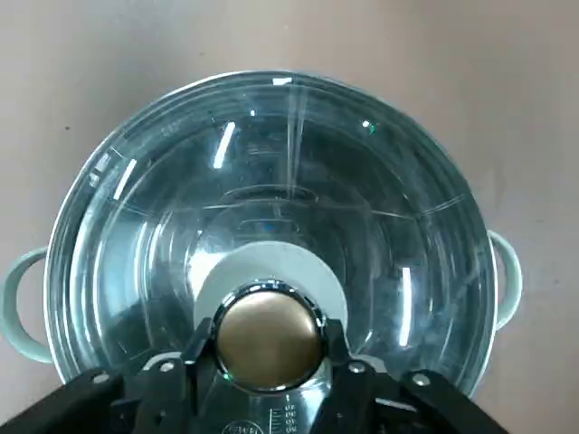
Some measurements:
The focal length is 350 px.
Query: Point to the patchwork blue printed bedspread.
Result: I can't see the patchwork blue printed bedspread here.
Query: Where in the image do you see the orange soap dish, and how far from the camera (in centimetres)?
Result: I can't find the orange soap dish in this picture.
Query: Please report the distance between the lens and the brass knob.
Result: approx. 13.3 centimeters
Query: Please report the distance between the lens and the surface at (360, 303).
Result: approx. 20.4 centimeters
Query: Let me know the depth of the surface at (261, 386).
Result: approx. 13.3 centimeters
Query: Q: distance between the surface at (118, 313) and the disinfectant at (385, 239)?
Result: I can't find the disinfectant in this picture.
